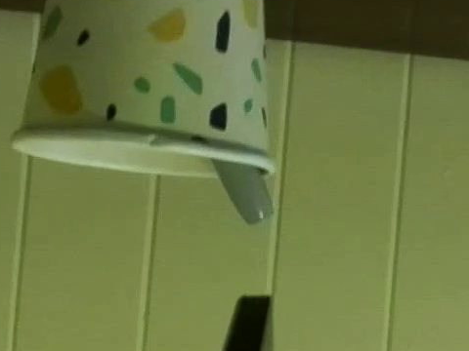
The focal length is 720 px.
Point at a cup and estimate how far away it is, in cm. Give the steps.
Location: (152, 23)
Endpoints: (35, 50), (265, 50)
Span in pixels = 265 − 35 = 230 px
Actual span ≈ 7.1 cm
Depth = focal length × actual span / span in pixels = 720 × 7.1 / 230 = 22.2 cm
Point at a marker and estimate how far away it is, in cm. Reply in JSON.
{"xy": [243, 191], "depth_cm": 25.6}
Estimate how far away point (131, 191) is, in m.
0.47
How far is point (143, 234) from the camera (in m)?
0.47
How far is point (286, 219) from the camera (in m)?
0.48
